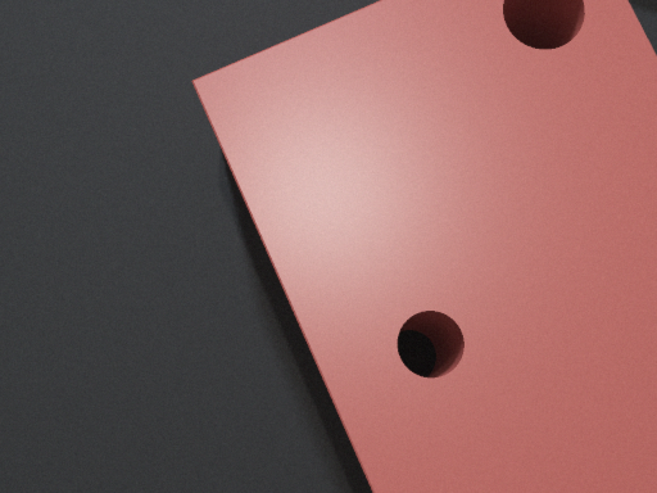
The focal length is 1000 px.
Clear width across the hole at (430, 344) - 0.8 inches
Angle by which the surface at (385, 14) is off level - 0 degrees
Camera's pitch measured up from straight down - 9 degrees
